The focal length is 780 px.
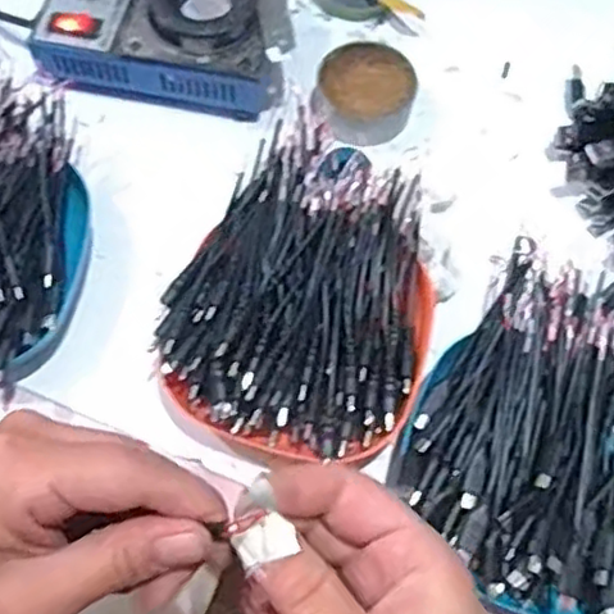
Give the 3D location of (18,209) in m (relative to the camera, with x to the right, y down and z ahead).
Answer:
(-0.162, -0.055, 0.436)

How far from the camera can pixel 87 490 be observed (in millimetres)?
238

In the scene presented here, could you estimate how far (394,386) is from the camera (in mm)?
408

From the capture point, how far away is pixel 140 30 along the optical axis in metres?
0.487

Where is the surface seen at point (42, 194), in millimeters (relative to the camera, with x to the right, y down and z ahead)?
(-151, -65, 444)

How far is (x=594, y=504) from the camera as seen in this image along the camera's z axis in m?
0.380

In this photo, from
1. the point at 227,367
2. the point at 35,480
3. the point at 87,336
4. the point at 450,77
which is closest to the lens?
the point at 35,480

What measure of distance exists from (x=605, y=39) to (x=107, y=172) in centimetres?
34.9

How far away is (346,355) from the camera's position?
407 millimetres

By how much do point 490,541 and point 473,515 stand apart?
0.044 feet

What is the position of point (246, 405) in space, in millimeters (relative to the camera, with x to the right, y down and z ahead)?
(-30, 49, 389)

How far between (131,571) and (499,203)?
0.333 m

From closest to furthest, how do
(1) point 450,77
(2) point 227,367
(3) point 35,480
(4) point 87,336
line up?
1. (3) point 35,480
2. (2) point 227,367
3. (4) point 87,336
4. (1) point 450,77

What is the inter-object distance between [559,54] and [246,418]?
0.339 meters

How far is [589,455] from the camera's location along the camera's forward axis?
388mm

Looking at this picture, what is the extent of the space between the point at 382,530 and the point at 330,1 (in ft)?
1.358

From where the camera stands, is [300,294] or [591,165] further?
[591,165]

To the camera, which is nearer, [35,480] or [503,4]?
[35,480]

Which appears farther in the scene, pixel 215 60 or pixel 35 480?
pixel 215 60

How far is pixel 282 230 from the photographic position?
41.8cm

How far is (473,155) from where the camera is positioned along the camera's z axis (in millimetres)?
503

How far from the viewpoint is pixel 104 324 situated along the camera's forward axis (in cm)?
44.5

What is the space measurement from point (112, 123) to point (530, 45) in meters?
0.290
